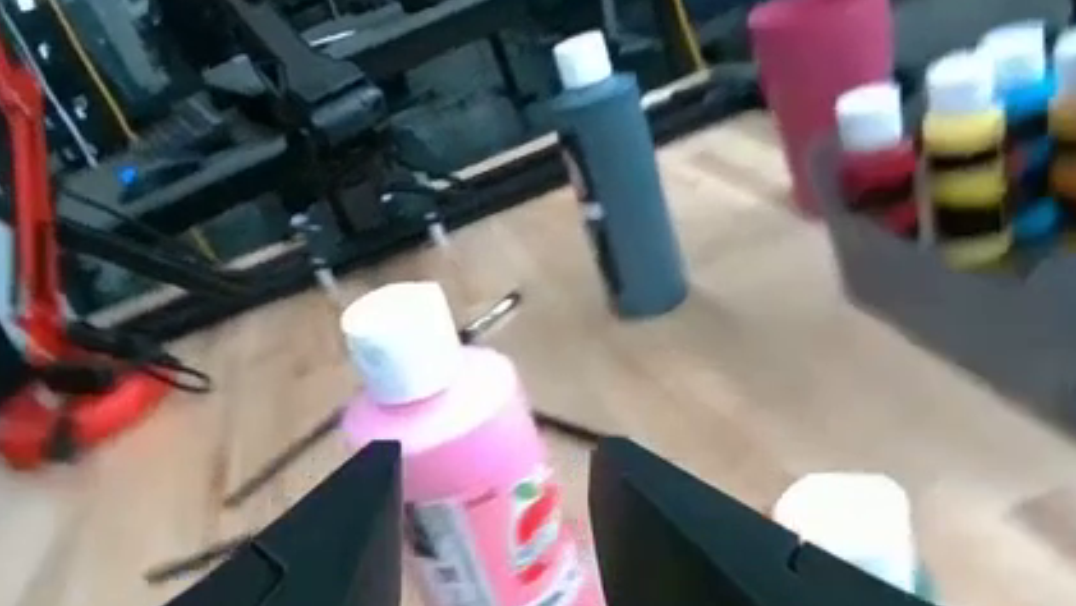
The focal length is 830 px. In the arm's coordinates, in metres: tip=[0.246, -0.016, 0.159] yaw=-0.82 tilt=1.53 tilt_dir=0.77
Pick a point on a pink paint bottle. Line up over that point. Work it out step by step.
Pink paint bottle: pixel (502, 568)
Going straight down, the gripper lands: below the picture
Offset right in the picture ≈ -0.021 m
Offset up in the picture ≈ 0.079 m
Picture right, in the arm's axes = (cos(yaw), sin(yaw)) = (cos(-0.82), sin(-0.82)) = (0.682, -0.731)
Picture up, in the arm's axes = (-sin(yaw), cos(yaw)) = (0.731, 0.682)
Move = offset right · picture right + offset up · picture up = -0.021 · (0.682, -0.731) + 0.079 · (0.731, 0.682) = (0.043, 0.069) m
Goal = tip + move = (0.246, -0.016) + (0.043, 0.069) = (0.289, 0.053) m
Length of the move = √(0.043² + 0.069²) = 0.081 m
Lined up already (within 0.02 m)? 0.081 ≥ 0.02, so no
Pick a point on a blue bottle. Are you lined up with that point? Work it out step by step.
Blue bottle: pixel (1013, 44)
Going straight down, the gripper lands: below the picture
Offset right in the picture ≈ 0.271 m
Offset up in the picture ≈ 0.338 m
Picture right, in the arm's axes = (cos(yaw), sin(yaw)) = (cos(-0.82), sin(-0.82)) = (0.682, -0.731)
Picture up, in the arm's axes = (-sin(yaw), cos(yaw)) = (0.731, 0.682)
Move = offset right · picture right + offset up · picture up = 0.271 · (0.682, -0.731) + 0.338 · (0.731, 0.682) = (0.432, 0.032) m
Goal = tip + move = (0.246, -0.016) + (0.432, 0.032) = (0.678, 0.016) m
Length of the move = √(0.432² + 0.032²) = 0.433 m
Lined up (within 0.02 m)? 0.433 ≥ 0.02, so no
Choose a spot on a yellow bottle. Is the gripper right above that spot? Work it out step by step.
Yellow bottle: pixel (962, 131)
Going straight down, the gripper lands: below the picture
Offset right in the picture ≈ 0.226 m
Offset up in the picture ≈ 0.308 m
Picture right, in the arm's axes = (cos(yaw), sin(yaw)) = (cos(-0.82), sin(-0.82)) = (0.682, -0.731)
Picture up, in the arm's axes = (-sin(yaw), cos(yaw)) = (0.731, 0.682)
Move = offset right · picture right + offset up · picture up = 0.226 · (0.682, -0.731) + 0.308 · (0.731, 0.682) = (0.379, 0.045) m
Goal = tip + move = (0.246, -0.016) + (0.379, 0.045) = (0.625, 0.029) m
Length of the move = √(0.379² + 0.045²) = 0.382 m
Lined up (within 0.02 m)? 0.382 ≥ 0.02, so no
